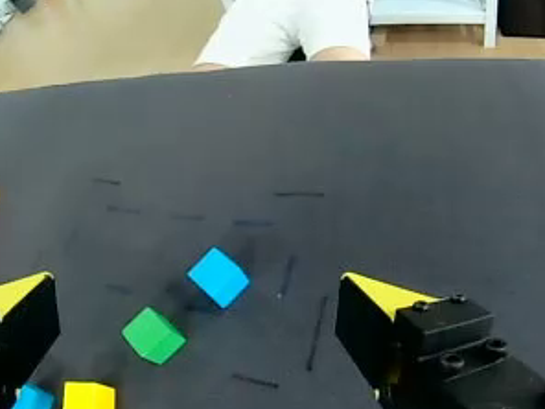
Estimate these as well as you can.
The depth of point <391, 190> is 12.5 inches.
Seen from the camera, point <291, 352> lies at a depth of 10.5 inches.
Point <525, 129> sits 12.1 inches from the camera.
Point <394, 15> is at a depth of 55.8 inches.
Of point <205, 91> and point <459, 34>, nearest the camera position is point <205, 91>.
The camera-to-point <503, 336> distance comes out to 9.0 inches.
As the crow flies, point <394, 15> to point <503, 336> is 59.3 inches.
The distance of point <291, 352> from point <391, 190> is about 6.0 inches.
